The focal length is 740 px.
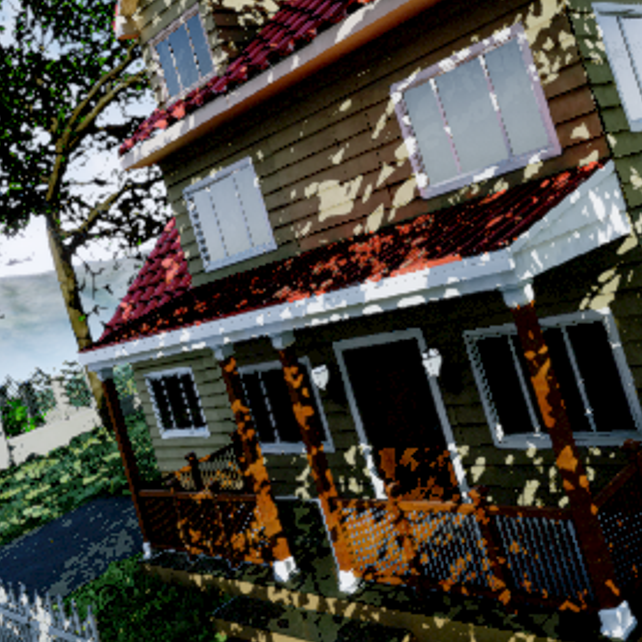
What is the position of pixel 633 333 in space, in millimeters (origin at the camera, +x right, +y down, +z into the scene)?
(3052, 120, 6943)

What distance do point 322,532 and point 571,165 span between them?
590cm

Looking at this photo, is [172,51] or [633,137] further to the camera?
[172,51]

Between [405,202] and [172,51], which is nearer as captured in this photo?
[405,202]

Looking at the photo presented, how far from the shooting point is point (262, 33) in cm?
1070

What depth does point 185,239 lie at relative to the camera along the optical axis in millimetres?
12695

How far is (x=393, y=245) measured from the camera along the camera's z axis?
7.61 m

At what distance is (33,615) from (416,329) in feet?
18.7

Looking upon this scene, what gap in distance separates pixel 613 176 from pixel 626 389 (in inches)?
84.8

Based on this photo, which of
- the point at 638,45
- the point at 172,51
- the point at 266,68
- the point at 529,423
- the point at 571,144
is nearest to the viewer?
the point at 571,144

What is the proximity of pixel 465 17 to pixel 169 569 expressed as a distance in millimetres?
8272

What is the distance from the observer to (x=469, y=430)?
902 centimetres

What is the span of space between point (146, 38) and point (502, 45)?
22.9ft

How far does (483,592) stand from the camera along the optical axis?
6.93 m

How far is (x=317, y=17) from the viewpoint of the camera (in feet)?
28.5

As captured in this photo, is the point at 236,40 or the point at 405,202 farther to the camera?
the point at 236,40

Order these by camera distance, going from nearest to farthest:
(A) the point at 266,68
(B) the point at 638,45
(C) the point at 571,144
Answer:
(C) the point at 571,144 → (B) the point at 638,45 → (A) the point at 266,68

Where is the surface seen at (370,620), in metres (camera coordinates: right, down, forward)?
(0.57, 2.86, 8.03)

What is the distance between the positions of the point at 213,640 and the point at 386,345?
12.5 feet

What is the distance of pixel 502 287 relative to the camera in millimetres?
5672

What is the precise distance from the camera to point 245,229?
37.6 ft

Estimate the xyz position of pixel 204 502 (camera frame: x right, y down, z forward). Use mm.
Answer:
(-1389, 2202, 10534)

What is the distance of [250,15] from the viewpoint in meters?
10.9
